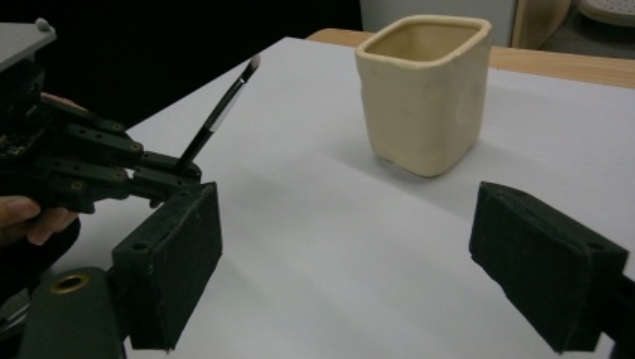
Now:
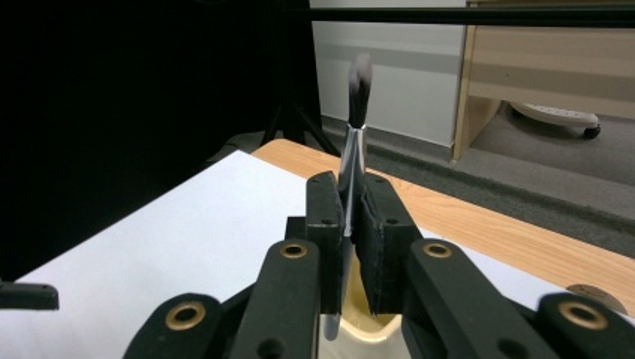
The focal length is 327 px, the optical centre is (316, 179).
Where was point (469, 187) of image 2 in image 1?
hidden
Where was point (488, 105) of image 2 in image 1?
[553, 12]
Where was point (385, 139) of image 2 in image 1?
hidden
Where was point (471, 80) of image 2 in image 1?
out of view
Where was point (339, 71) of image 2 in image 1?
out of view
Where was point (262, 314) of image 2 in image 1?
on the gripper
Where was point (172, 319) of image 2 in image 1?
on the gripper
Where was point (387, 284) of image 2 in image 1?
on the gripper
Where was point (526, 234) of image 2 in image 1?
[592, 64]
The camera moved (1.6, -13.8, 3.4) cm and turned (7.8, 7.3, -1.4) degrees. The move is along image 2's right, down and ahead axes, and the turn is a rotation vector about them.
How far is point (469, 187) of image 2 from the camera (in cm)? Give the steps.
Same point in image 1: hidden, so can't triangulate
Depth: about 134.7 cm
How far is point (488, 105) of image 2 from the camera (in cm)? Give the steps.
Same point in image 1: (553, 12)
Lens distortion: small
Corrected for the turn = (553, 12) rotated by (-7.8, -7.3, 1.4) degrees = (487, 79)
Disparity in y = 79 - 105 = -26 px
Pixels from centre = 79 - 179 = -100 px
Depth = (focal length * move down - pixels from centre * move ahead) / disparity = (327 * (-13.8) - (-100) * 3.4) / (-26) = (-4512.6 - (-340)) / (-26) = -4172.6 / (-26) = 160.5 cm
